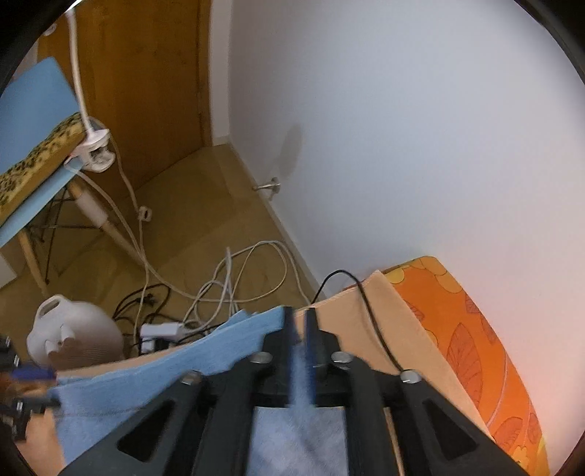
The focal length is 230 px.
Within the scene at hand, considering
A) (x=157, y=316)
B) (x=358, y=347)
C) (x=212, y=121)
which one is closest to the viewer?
(x=358, y=347)

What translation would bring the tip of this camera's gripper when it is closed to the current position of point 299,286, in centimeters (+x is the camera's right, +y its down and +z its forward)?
(1.8, 6.2, 49.3)

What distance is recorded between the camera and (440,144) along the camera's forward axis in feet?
0.648

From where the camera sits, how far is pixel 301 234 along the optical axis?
2.018 ft

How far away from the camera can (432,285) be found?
0.711 ft

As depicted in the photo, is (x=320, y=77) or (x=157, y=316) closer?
(x=320, y=77)

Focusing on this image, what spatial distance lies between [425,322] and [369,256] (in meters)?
0.211

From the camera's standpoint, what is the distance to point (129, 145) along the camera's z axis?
727 millimetres

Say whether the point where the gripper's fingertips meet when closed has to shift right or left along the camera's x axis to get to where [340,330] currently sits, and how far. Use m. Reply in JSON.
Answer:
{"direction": "right", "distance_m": 0.038}

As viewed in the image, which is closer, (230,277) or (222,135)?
(230,277)

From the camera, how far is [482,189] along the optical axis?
0.550ft

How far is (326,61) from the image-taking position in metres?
0.304

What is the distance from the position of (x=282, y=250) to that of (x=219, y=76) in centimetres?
92.0

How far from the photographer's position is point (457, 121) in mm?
165

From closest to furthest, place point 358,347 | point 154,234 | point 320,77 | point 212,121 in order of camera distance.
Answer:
point 358,347
point 320,77
point 154,234
point 212,121

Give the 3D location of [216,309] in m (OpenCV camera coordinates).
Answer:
(-0.194, 0.151, 0.550)

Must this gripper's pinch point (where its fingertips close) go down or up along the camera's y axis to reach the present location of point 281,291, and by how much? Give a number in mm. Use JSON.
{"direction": "down", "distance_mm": 73}

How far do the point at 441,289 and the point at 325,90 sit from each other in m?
0.377

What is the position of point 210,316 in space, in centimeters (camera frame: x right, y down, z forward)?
(-20.9, 16.8, 54.0)

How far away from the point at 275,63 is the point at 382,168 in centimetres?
44.7

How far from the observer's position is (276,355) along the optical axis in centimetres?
8.3

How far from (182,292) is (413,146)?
2.010 ft

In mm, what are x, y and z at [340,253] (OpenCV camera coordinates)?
(99, 5, 471)

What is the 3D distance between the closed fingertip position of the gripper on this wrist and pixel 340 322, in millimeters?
67

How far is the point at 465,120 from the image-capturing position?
156mm

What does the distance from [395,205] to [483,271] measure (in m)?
0.154
